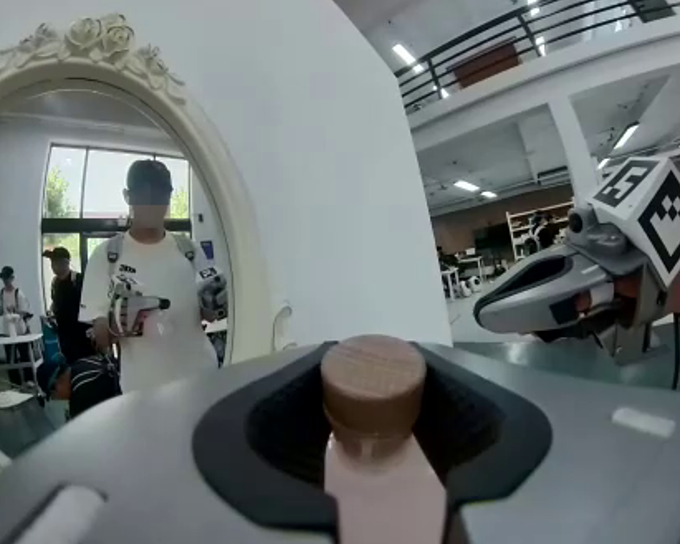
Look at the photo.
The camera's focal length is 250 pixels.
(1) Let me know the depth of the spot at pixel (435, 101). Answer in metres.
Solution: 2.254 m
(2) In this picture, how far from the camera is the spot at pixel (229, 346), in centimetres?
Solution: 35.6 cm
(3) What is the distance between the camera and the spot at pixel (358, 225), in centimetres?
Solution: 59.4 cm
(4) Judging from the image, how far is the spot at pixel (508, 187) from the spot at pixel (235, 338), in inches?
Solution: 232.4 in
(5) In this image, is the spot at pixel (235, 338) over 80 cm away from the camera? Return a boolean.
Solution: false
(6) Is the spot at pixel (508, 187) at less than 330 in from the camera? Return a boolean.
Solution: true
